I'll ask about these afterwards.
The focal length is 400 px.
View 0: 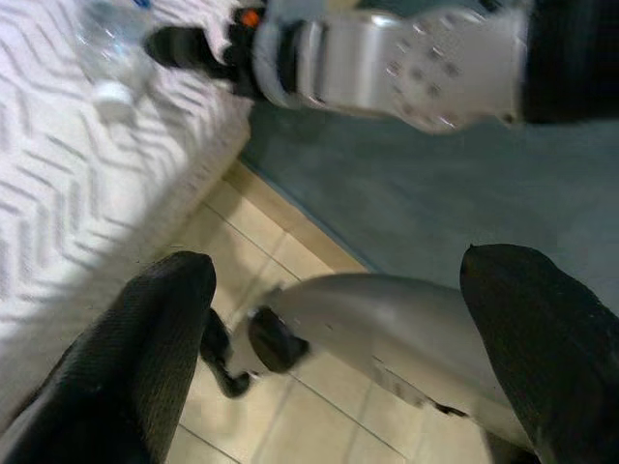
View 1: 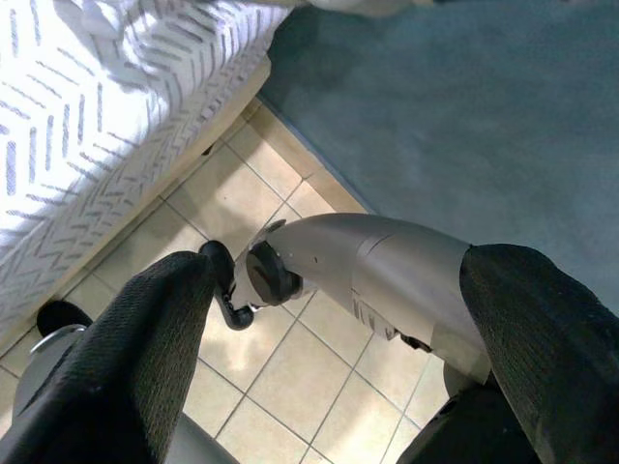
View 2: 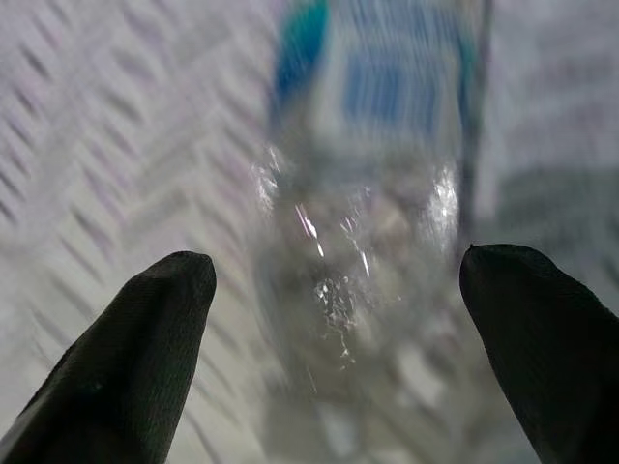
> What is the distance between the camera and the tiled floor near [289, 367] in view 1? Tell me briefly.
It's 819 millimetres away.
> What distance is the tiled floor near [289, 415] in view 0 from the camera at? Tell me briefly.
Maybe 805 millimetres.
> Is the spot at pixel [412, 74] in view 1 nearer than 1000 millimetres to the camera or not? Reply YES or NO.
YES.
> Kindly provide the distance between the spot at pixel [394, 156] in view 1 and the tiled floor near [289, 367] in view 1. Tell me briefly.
roughly 479 millimetres
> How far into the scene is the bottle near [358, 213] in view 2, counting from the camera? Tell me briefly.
About 132 millimetres.
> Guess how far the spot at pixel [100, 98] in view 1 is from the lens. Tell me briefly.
It's roughly 307 millimetres from the lens.
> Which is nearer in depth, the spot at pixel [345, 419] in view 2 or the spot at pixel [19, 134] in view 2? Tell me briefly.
The spot at pixel [345, 419] in view 2, by the look of it.
